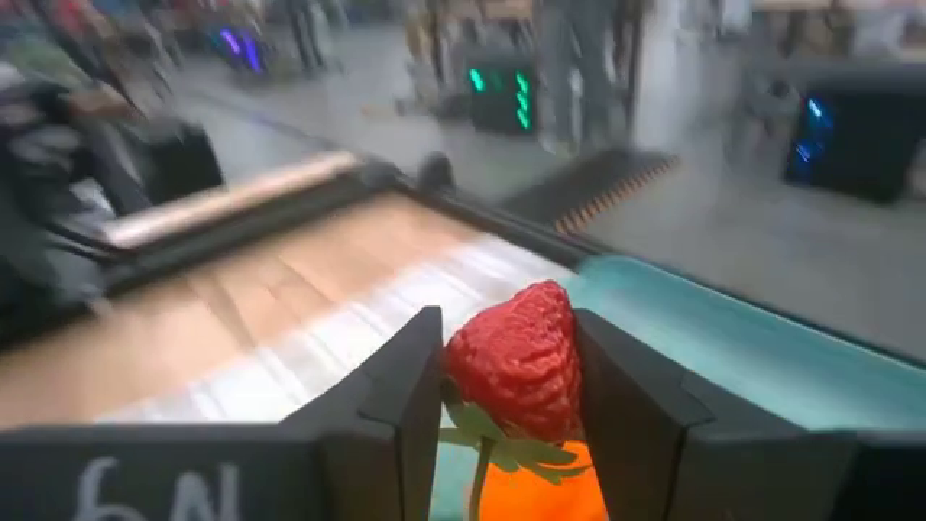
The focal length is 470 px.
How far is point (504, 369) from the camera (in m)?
0.10
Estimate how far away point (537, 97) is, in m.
3.27
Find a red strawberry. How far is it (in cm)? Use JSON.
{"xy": [510, 353], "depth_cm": 9.8}
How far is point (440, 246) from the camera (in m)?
0.45
